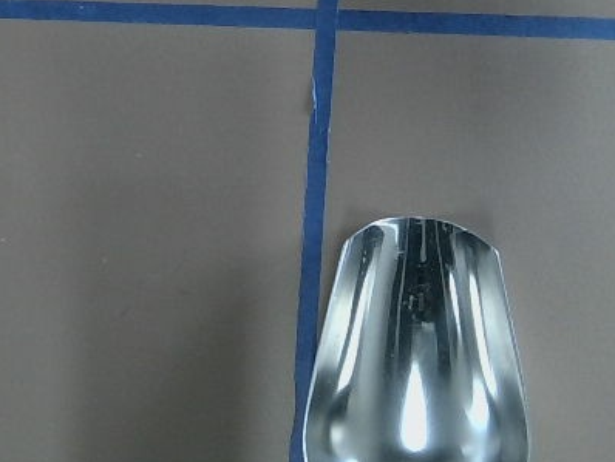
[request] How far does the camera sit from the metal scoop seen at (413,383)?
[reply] 32.5 cm
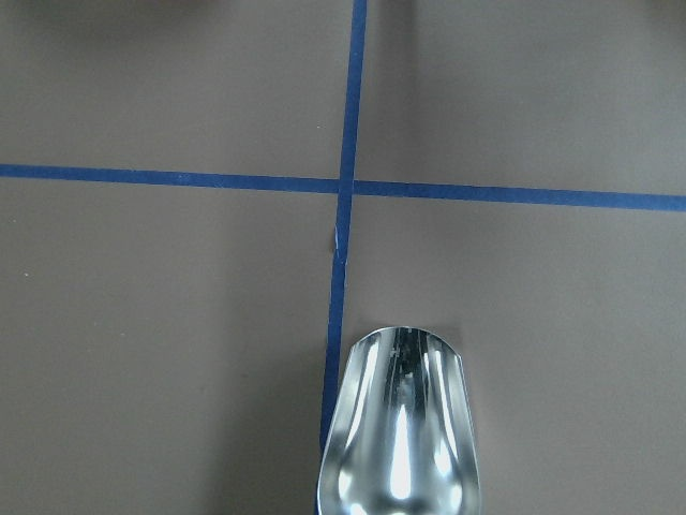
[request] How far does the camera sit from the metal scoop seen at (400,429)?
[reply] 31.4 cm
